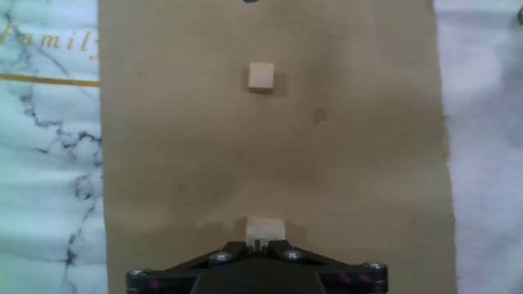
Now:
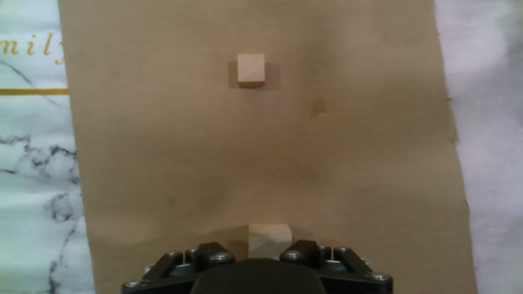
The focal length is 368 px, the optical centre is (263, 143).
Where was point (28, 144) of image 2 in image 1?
[60, 128]
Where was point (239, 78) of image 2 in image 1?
[250, 84]
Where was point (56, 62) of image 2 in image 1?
[91, 57]
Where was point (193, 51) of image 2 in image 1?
[211, 56]
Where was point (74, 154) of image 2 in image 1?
[99, 141]
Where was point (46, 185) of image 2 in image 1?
[72, 166]
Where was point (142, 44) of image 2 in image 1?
[167, 47]
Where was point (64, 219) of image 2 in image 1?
[85, 197]
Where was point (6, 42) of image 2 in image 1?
[50, 37]
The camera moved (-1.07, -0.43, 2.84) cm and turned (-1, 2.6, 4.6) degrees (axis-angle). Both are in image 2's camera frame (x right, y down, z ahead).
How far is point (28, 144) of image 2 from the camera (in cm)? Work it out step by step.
In image 1: (60, 128)
Lens distortion: small
Corrected for the turn = (60, 128) rotated by (1, -2.6, -4.6) degrees = (37, 139)
Parallax in x = 37 - 28 = 9 px, too small to triangulate
Estimated depth ≈ 27.8 cm
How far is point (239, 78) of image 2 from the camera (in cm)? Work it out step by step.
In image 1: (250, 84)
Lens distortion: small
Corrected for the turn = (250, 84) rotated by (1, -2.6, -4.6) degrees = (228, 79)
Parallax in x = 228 - 239 = -11 px
Pixels from centre = 228 - 263 = -35 px
Depth = (focal length · move right - pixels from centre · move ahead) / parallax = (368 · (-1.07) - (-35) · 2.84) / (-11) = (-393.76 - (-99.4)) / (-11) = -294.36 / (-11) = 26.8 cm
